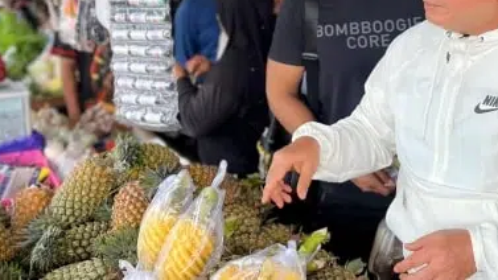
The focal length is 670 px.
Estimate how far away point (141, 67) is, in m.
2.400
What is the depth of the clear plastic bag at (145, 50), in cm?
238.9
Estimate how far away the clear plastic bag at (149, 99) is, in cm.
241.4
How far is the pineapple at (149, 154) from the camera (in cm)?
189.1
